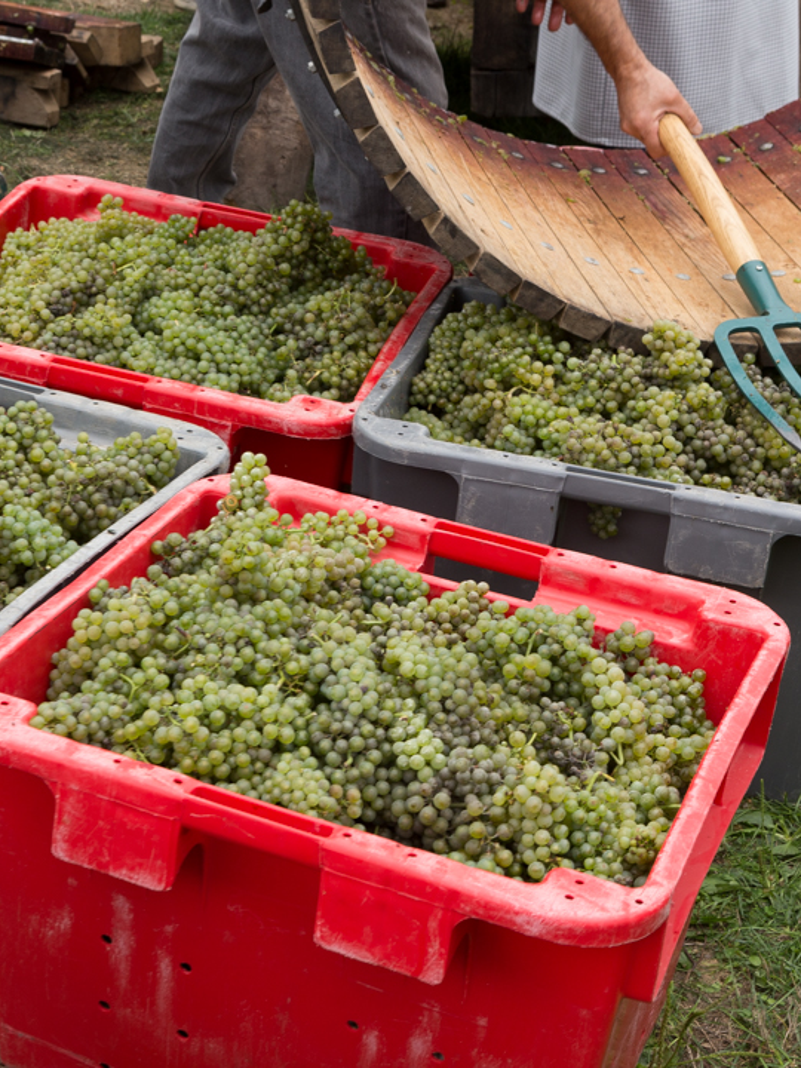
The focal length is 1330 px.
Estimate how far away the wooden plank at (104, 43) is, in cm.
565.2
